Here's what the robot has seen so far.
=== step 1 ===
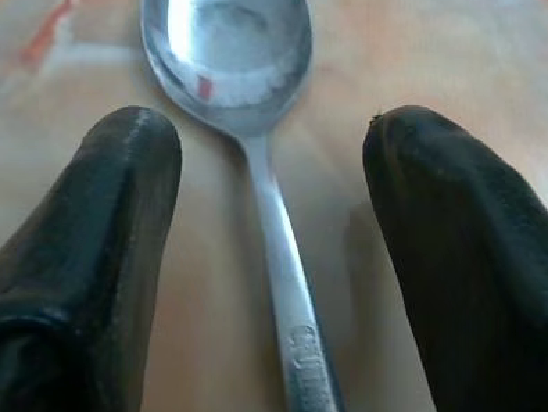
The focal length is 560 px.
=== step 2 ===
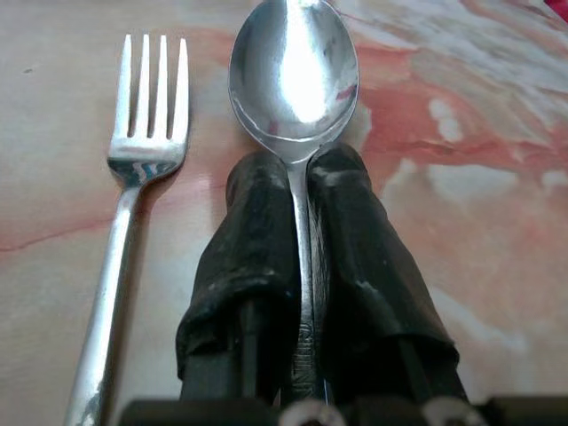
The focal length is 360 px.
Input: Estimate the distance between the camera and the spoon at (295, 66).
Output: about 12 cm
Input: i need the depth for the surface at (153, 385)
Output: about 8 cm
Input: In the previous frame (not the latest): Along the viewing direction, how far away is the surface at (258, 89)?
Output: about 13 cm
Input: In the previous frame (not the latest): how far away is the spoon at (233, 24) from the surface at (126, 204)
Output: about 8 cm
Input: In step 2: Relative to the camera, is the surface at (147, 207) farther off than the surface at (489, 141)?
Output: no
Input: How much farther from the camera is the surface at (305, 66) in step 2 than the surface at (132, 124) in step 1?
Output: 3 cm
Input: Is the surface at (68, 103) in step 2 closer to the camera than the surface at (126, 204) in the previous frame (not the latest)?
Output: no
